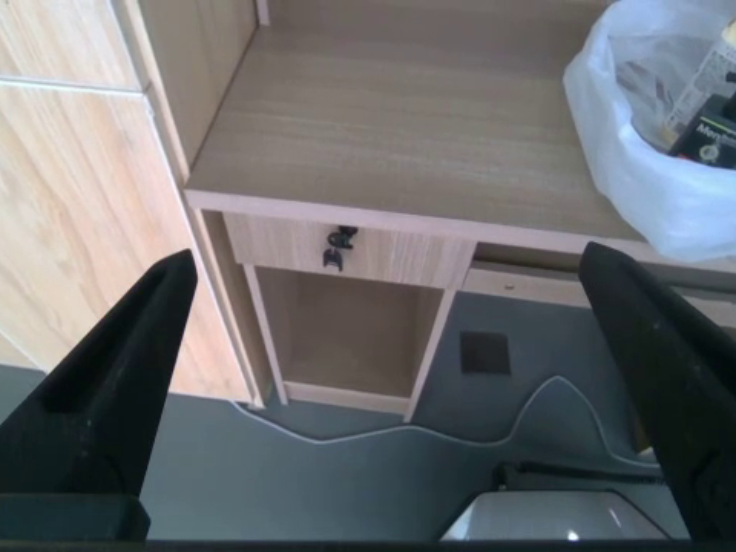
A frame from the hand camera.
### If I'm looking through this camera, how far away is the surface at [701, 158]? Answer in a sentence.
Relative to the camera, the surface at [701, 158] sits at a depth of 51.6 centimetres.

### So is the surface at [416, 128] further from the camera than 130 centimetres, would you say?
no

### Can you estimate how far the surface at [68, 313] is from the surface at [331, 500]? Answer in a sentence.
The 3D distance between the surface at [331, 500] and the surface at [68, 313] comes to 60.9 centimetres.

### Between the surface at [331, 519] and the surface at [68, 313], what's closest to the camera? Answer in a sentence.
In this photo, of the surface at [331, 519] and the surface at [68, 313], the one closer to the camera is the surface at [68, 313].

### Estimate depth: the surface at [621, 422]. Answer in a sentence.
The surface at [621, 422] sits 114.5 centimetres from the camera.

